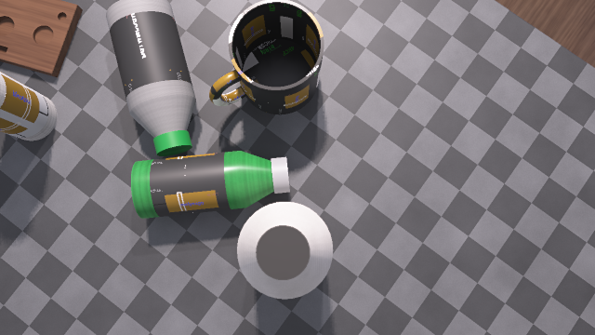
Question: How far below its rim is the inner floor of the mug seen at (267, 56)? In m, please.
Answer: 0.07

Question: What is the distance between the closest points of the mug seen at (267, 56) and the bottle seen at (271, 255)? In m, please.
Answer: 0.09

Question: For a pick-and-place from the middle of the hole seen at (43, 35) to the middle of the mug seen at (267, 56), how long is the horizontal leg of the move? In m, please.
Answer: 0.22

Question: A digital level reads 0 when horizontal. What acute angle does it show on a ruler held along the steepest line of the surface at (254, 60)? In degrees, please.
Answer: 0

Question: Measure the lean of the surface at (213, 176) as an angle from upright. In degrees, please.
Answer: 86

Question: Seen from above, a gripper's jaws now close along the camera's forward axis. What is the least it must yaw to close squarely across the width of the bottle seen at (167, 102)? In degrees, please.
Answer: 74

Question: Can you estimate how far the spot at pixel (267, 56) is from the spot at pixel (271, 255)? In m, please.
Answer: 0.24

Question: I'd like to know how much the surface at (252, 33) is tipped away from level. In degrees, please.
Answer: 90

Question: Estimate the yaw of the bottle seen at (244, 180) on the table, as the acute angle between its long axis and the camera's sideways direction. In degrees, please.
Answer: 6

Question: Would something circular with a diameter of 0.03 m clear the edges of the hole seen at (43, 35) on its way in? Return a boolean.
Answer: False

